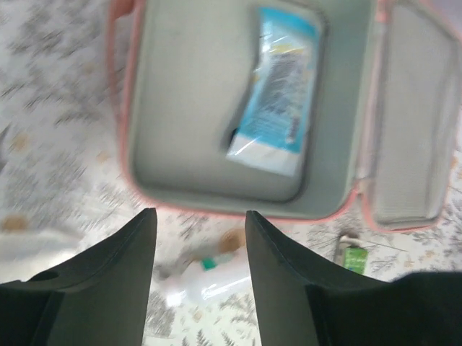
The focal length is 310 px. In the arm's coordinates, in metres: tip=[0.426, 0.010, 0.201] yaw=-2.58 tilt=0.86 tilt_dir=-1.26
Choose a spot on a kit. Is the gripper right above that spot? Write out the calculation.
Kit: at (188, 108)
Spot straight below the gripper: (154, 185)
Offset right in the image ~ 0.035 m
Offset up in the image ~ 0.082 m
Image right, in the arm's axes = (cos(yaw), sin(yaw)) = (cos(-2.58), sin(-2.58)) = (-0.846, -0.533)
Image up, in the arm's axes = (-sin(yaw), cos(yaw)) = (0.533, -0.846)
Move = offset right * image right + offset up * image up = 0.035 * (-0.846, -0.533) + 0.082 * (0.533, -0.846) = (0.014, -0.088) m
Goal = tip + move = (0.426, 0.010) + (0.014, -0.088) = (0.440, -0.078) m
Distance to move = sqrt(0.014**2 + (-0.088)**2) = 0.089 m
Lined up (within 0.02 m)? 0.089 >= 0.02, so no
